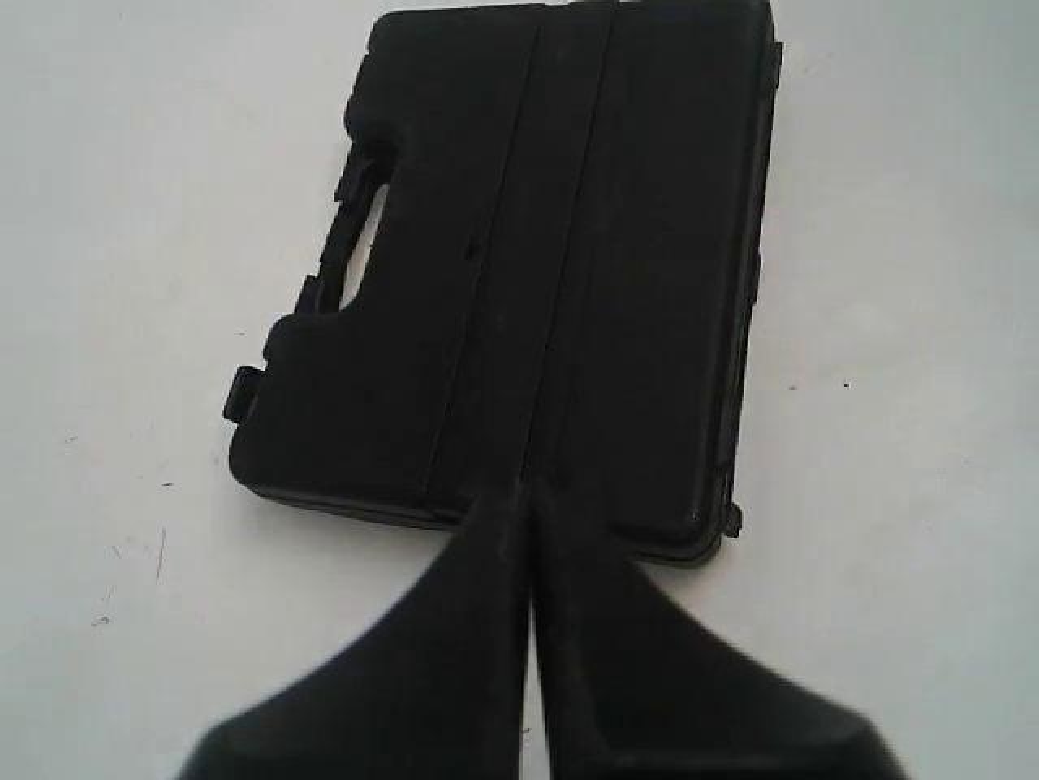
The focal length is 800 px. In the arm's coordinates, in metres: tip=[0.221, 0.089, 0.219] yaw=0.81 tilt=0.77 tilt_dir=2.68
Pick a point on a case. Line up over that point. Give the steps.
Case: at (536, 262)
Spot straight below the gripper: (664, 638)
Error right in the picture ≈ -0.044 m
Error up in the picture ≈ 0.155 m
Picture right, in the arm's axes = (cos(yaw), sin(yaw)) = (cos(0.81), sin(0.81)) = (0.689, 0.724)
Picture up, in the arm's axes = (-sin(yaw), cos(yaw)) = (-0.724, 0.689)
Move = error right × picture right + error up × picture up = -0.044 × (0.689, 0.724) + 0.155 × (-0.724, 0.689) = (-0.143, 0.075) m
Goal = tip + move = (0.221, 0.089) + (-0.143, 0.075) = (0.078, 0.164) m
Distance to move = √((-0.143)² + 0.075²) = 0.161 m
Lined up before moving (within 0.02 m)? 0.161 ≥ 0.02, so no
